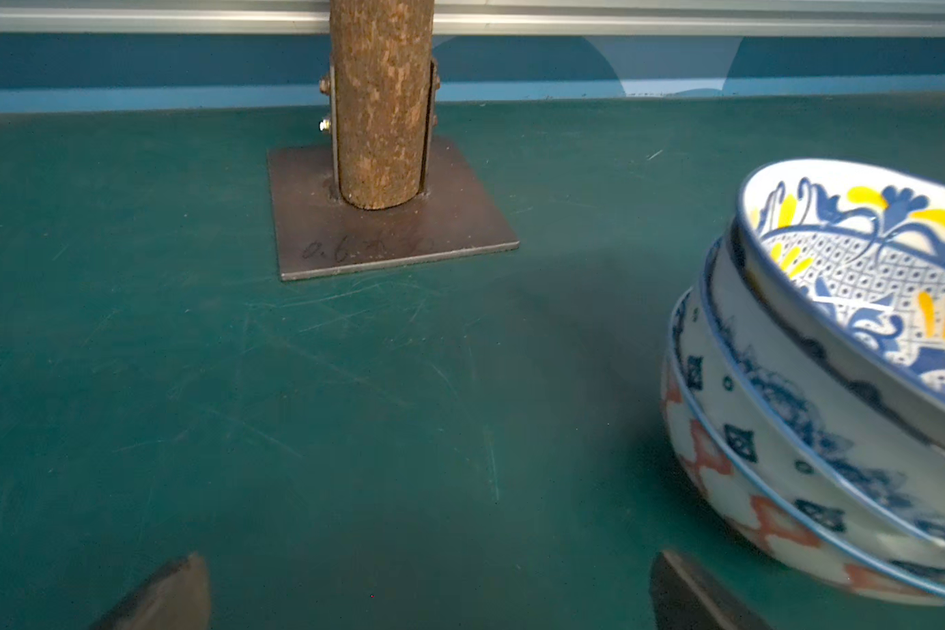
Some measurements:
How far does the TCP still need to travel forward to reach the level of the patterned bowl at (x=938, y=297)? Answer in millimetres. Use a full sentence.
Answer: The forward distance from the fingertips along the approach axis to the patterned bowl at (x=938, y=297) is 69 millimetres.
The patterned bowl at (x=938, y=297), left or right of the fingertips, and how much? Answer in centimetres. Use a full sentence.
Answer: Laterally, the patterned bowl at (x=938, y=297) lies away from the gripper tips by 16.2 centimetres to the right.
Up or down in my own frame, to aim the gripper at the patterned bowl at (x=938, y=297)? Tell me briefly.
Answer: You'd move up.
